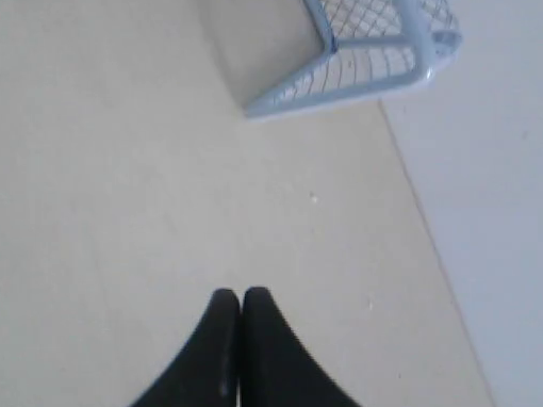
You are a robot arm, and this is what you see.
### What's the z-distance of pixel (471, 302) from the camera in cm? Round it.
Approximately 41 cm.

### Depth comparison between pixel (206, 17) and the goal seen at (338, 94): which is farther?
Pixel (206, 17).

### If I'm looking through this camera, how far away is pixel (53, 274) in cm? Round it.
Approximately 23 cm.

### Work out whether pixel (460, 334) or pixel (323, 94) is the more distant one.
Pixel (460, 334).

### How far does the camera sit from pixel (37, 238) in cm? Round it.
Approximately 22 cm.

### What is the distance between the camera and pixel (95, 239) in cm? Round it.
Approximately 24 cm.

